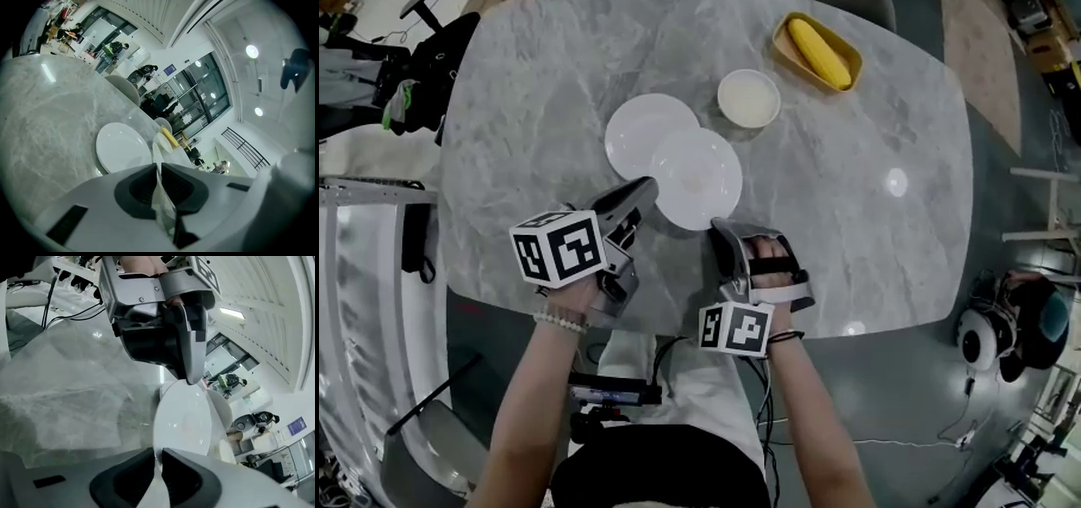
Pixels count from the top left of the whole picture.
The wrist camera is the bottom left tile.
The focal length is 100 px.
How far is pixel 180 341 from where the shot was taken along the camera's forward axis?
4.94 inches

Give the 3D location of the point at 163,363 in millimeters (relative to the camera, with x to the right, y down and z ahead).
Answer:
(9, -28, 152)

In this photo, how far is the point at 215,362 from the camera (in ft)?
13.65

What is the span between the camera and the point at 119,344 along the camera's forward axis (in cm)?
24.5

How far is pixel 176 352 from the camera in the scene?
146 millimetres

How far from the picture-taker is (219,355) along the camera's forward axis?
416.4 centimetres

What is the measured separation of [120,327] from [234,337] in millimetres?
5238

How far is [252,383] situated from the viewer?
83.33 inches

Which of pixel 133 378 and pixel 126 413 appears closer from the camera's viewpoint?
pixel 126 413

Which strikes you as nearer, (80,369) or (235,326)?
(80,369)

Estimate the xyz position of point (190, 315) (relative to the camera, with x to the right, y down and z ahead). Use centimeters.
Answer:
(3.9, -8.3, 11.4)

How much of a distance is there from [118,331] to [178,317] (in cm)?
8.4

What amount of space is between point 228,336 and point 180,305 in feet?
17.91

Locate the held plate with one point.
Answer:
(184, 421)

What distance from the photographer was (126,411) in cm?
14.6

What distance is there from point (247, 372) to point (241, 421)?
5.217 ft

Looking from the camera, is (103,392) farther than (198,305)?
Yes

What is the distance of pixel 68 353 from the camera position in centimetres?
13.5
